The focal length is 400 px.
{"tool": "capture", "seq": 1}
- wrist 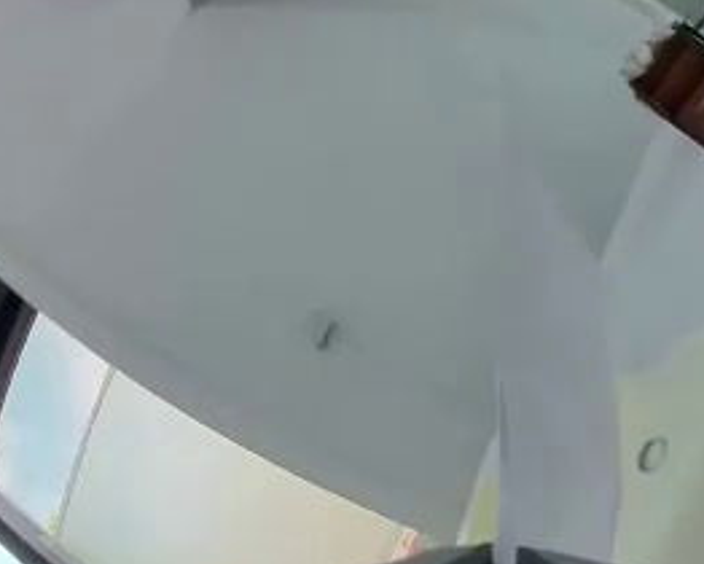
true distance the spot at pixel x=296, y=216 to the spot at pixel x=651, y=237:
101 cm
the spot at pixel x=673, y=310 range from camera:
28 cm
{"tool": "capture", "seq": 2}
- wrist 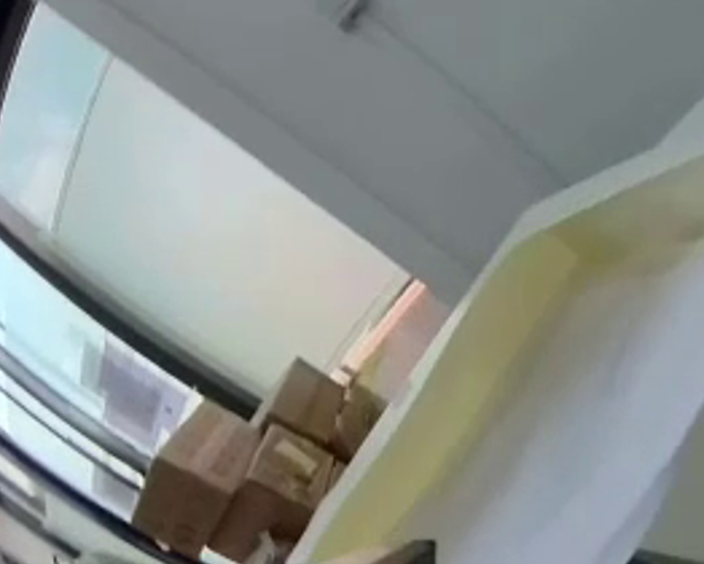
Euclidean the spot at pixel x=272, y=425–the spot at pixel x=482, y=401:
87 cm
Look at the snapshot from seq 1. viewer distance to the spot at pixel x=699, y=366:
21 cm
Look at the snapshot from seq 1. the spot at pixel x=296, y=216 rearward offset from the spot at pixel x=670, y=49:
89 cm
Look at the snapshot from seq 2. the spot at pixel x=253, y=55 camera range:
88 cm
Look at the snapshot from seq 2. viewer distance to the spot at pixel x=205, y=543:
81 cm
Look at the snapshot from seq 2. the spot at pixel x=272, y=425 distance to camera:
99 cm
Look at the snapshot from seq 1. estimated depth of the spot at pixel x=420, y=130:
131 cm
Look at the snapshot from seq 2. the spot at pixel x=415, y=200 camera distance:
89 cm
